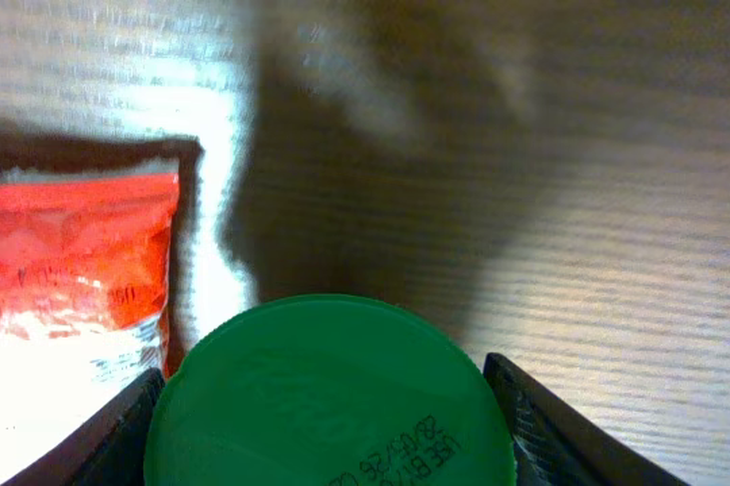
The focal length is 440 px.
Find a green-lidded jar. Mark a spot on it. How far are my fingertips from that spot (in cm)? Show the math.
Where the fingertips would meet: pixel (314, 402), depth ≈ 9.5 cm
Green-lidded jar: pixel (326, 393), depth ≈ 6.7 cm
Forward = object depth - fingertip depth = 6.7 - 9.5 = -2.8 cm
Right of the fingertips ≈ 0.2 cm
Down from the fingertips ≈ -1.1 cm
Distance = √(forward² + right² + down²) = √((-2.8)² + 0.2² + (-1.1)²) = 3.0 cm
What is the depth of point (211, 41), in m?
0.082
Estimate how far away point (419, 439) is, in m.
0.065
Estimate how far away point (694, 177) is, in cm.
9.0
